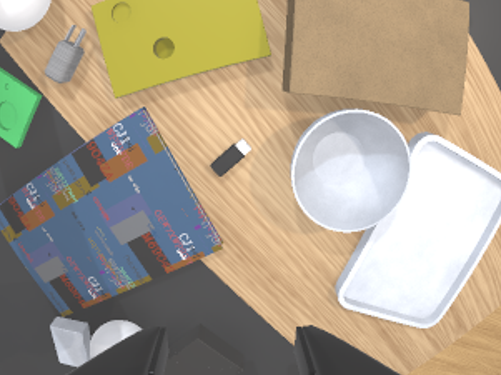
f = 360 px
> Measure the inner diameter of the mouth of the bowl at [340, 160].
~10.0 centimetres
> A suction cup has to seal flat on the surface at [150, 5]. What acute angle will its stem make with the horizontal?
~90 degrees
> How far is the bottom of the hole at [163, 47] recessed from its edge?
~1.2 centimetres
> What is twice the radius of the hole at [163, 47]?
~1.9 centimetres
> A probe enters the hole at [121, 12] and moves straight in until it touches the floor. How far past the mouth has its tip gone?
~0.4 centimetres
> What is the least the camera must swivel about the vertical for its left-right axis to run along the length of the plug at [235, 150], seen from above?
~41 degrees
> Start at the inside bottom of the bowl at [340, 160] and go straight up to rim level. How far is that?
~5.0 centimetres
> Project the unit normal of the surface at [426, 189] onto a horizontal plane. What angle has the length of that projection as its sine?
~0 degrees
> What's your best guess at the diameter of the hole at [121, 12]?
~1.9 centimetres
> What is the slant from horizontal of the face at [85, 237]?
~0 degrees
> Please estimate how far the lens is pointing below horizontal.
~72 degrees
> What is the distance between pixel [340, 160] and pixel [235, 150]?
~10.0 centimetres
